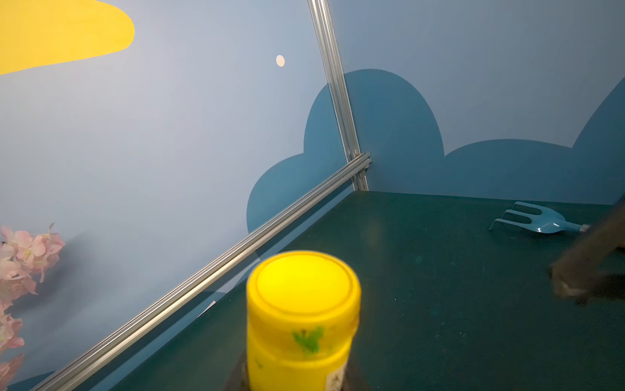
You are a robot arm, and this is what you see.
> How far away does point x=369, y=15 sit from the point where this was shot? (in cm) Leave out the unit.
59.8
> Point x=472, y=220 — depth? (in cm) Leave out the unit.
52.2
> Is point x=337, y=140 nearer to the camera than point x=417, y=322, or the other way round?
point x=417, y=322
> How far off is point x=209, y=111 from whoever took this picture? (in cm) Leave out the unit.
50.7
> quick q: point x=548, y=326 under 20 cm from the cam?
no
